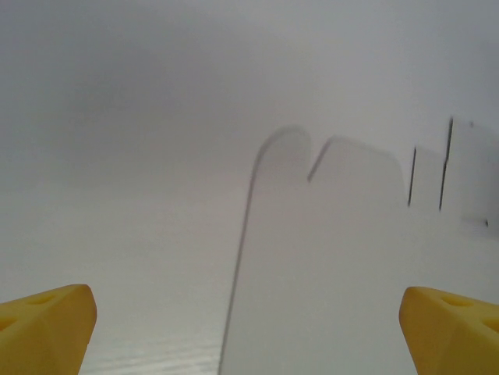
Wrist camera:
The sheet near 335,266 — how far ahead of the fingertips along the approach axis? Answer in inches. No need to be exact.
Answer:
4
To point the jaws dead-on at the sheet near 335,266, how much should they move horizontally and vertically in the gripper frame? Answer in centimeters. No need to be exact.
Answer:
right 6 / down 8
